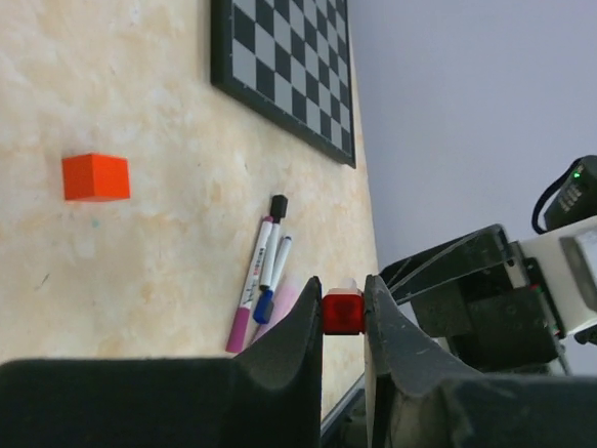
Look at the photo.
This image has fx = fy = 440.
**Which of the point at [535, 51] and the point at [585, 421] is at the greater distance from the camera?**
the point at [535, 51]

**Identify the one closer to the camera: the point at [296, 39] or the point at [355, 236].**
the point at [296, 39]

**What's the distance to the point at [536, 310] from the camera position?**
23.3 centimeters

**What depth would a depth sensor at the camera report for the point at [19, 330]?**
24.4 centimeters

